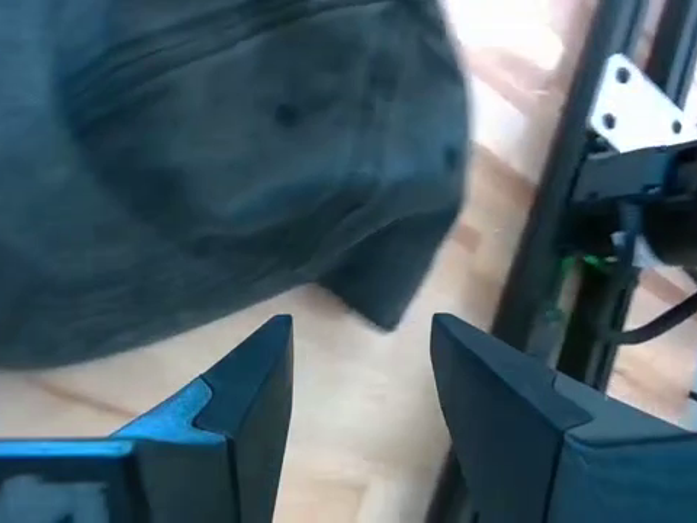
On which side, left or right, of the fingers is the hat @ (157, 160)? left
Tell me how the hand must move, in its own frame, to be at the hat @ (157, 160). 6.3 cm to the left / 3.3 cm up / 5.3 cm forward
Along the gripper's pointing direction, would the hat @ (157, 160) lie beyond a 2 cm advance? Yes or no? yes
